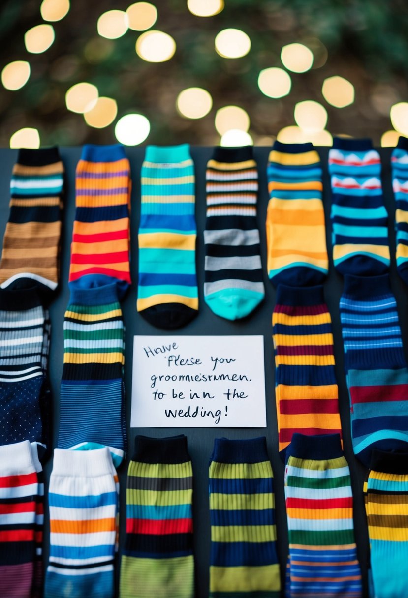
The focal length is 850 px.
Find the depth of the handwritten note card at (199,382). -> 1048mm
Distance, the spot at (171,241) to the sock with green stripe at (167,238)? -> 6mm
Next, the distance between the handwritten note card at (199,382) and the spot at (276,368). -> 99mm
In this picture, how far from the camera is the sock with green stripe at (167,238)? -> 1124mm
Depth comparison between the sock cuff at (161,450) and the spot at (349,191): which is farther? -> the spot at (349,191)
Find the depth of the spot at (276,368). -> 1053mm
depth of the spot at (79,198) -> 1149mm
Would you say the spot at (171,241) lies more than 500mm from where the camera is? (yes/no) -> yes
